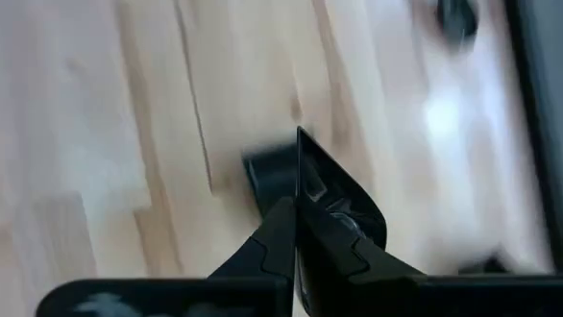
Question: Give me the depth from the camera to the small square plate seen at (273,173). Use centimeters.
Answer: 24.4 cm

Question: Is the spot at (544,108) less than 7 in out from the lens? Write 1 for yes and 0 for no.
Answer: 0

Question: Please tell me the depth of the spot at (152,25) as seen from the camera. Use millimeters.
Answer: 231 mm

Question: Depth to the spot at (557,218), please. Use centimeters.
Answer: 35.4 cm

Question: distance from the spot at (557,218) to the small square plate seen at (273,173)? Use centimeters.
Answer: 33.6 cm

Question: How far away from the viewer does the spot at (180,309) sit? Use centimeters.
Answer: 3.5 cm

